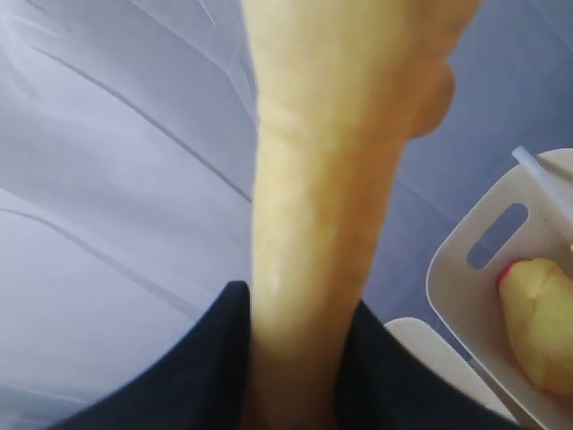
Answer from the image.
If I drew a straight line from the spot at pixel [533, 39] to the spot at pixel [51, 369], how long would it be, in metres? about 0.719 metres
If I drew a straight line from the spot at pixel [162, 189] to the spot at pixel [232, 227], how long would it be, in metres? about 0.093 metres
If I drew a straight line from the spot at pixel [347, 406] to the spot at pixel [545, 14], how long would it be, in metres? about 0.577 metres
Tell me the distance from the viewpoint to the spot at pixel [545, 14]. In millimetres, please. about 519 millimetres
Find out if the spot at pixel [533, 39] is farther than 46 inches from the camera nope
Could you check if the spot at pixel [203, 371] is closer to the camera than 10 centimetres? yep
